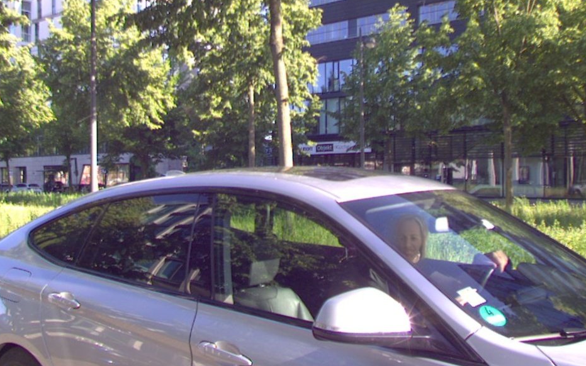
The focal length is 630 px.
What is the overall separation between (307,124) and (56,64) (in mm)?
15251

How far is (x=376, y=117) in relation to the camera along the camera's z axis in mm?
32552

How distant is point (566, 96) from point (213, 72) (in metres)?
16.8

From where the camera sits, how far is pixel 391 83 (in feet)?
106

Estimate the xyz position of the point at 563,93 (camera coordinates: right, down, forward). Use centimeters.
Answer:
(1098, -358, 2683)

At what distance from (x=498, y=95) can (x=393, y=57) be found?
14.4 m

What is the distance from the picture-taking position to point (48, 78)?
31190 millimetres

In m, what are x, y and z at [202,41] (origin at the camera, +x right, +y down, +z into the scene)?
(-1.77, -2.68, 11.98)

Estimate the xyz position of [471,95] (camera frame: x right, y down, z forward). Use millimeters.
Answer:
(5269, -2563, 19312)

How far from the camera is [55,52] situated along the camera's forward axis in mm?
29645

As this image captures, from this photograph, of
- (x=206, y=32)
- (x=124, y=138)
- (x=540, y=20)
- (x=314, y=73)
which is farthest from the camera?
(x=124, y=138)

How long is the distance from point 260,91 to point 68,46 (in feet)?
35.1

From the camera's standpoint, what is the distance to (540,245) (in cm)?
291

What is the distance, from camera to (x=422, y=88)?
34.4 metres

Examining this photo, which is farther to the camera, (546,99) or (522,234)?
(546,99)

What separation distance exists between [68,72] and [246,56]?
10.6 metres

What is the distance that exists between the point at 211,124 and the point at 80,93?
349 inches

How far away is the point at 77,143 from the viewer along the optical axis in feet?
163

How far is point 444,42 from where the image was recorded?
18635 mm

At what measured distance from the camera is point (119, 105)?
2954 cm

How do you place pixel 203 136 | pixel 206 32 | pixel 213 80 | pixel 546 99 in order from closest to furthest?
pixel 206 32 → pixel 213 80 → pixel 546 99 → pixel 203 136

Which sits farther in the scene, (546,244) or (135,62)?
(135,62)

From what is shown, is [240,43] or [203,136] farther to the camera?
[203,136]
